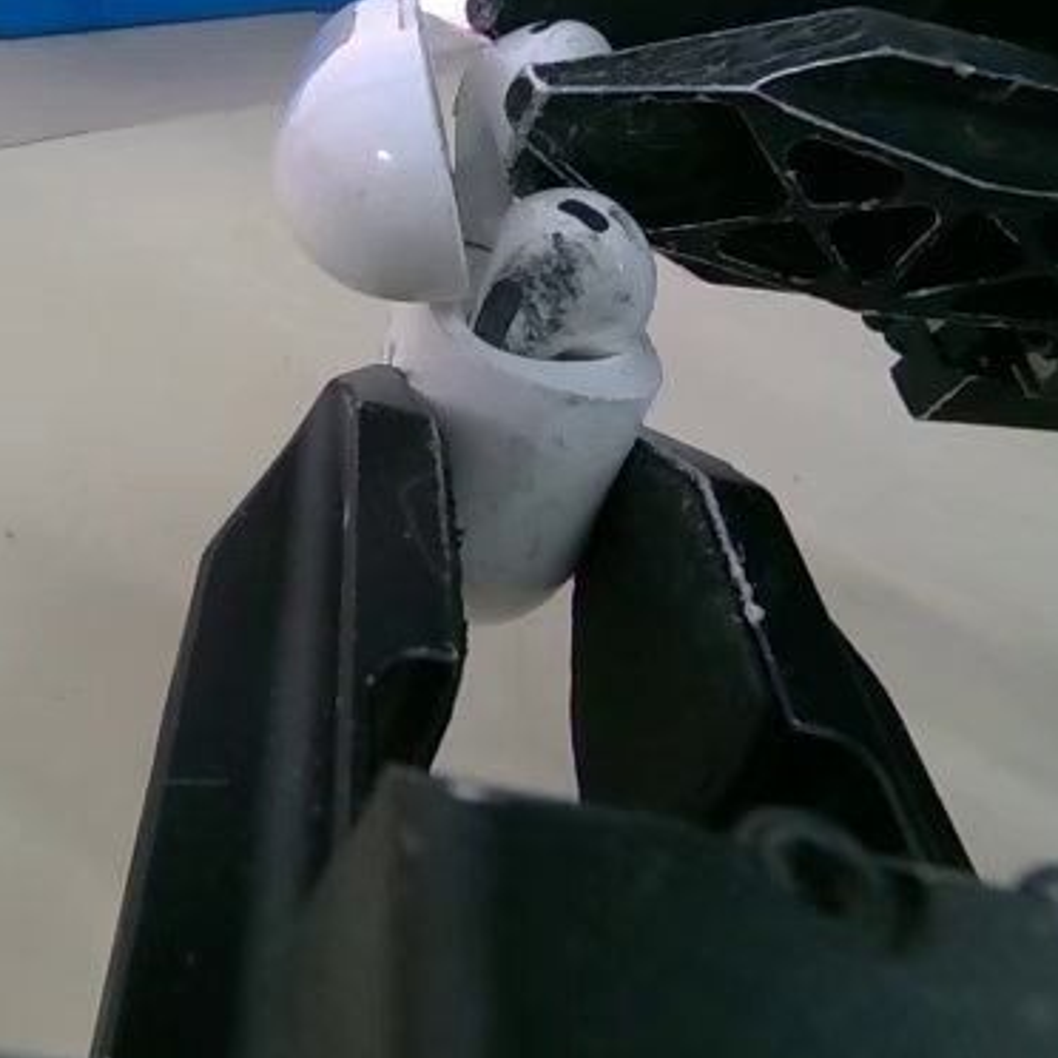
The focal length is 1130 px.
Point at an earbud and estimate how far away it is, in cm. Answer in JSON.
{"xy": [567, 294], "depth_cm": 7.9}
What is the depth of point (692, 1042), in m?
0.04
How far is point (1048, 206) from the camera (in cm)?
9.2
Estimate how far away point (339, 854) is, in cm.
5.6
